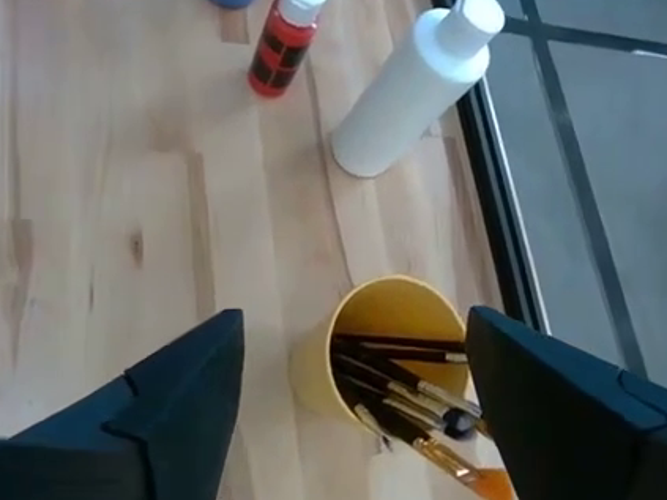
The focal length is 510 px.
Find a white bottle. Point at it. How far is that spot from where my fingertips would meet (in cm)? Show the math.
Where the fingertips would meet: at (368, 332), depth ≈ 10.9 cm
White bottle: at (435, 67), depth ≈ 28.2 cm
Ahead = object depth - fingertip depth = 28.2 - 10.9 = 17.3 cm
Right of the fingertips ≈ 5.4 cm
Down from the fingertips ≈ -11.7 cm
Total distance = √(ahead² + right² + down²) = √(17.3² + 5.4² + (-11.7)²) = 21.6 cm
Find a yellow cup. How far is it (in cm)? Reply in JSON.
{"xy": [393, 306], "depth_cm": 28.8}
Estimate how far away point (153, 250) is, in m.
0.334
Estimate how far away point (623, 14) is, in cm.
203.3
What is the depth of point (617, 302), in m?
1.578
